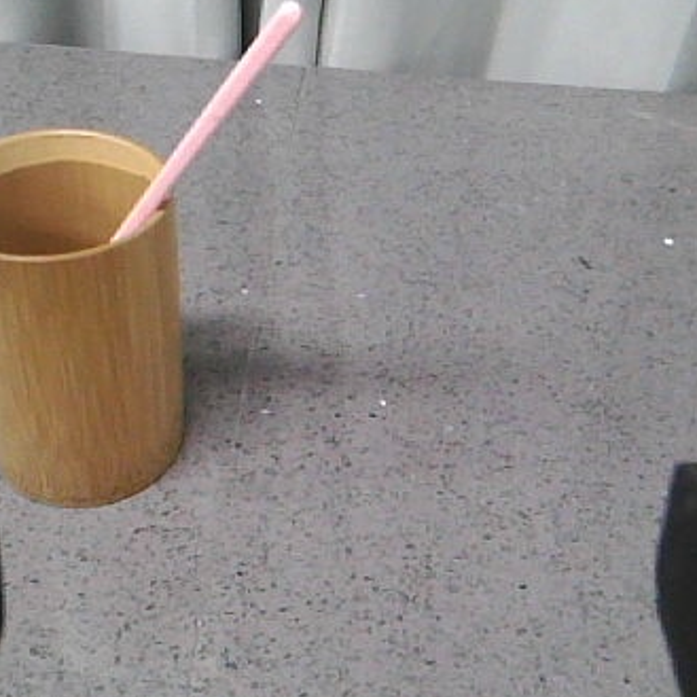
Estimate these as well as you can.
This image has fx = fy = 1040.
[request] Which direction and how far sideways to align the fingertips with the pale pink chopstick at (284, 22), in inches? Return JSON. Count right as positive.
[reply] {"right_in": -0.7}
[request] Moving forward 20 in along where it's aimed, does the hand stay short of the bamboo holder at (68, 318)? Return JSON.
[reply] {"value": false}
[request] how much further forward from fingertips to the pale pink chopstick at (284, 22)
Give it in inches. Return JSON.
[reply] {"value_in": 8.3}
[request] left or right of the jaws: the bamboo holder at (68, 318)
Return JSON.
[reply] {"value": "left"}
